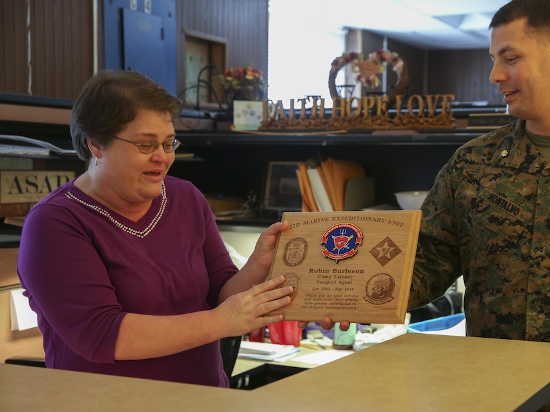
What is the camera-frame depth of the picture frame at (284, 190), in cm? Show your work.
Edges: (282, 161), (282, 212)
Physical span across the line of sight ≈ 22.5 cm
Span in pixels = 212 - 161 = 51 px
Focal length ≈ 750 px
Depth = focal length × physical span / span in pixels = 750 × 22.5 / 51 = 330.9 cm
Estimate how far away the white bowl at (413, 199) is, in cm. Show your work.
Edges: (394, 194), (427, 193)
Physical span across the line of sight ≈ 13.5 cm
Span in pixels = √((427 - 394)² + (194 - 193)²) = 33 px
Depth = focal length × physical span / span in pixels = 750 × 13.5 / 33 = 306.8 cm
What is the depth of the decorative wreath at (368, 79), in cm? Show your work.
Edges: (328, 75), (408, 75)
Physical span across the line of sight ≈ 35.7 cm
Span in pixels = 408 - 328 = 80 px
Depth = focal length × physical span / span in pixels = 750 × 35.7 / 80 = 334.7 cm
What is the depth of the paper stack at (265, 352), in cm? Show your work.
Edges: (240, 346), (299, 351)
Physical span across the line of sight ≈ 22.4 cm
Span in pixels = √((299 - 240)² + (351 - 346)²) = 59 px
Depth = focal length × physical span / span in pixels = 750 × 22.4 / 59 = 284.7 cm
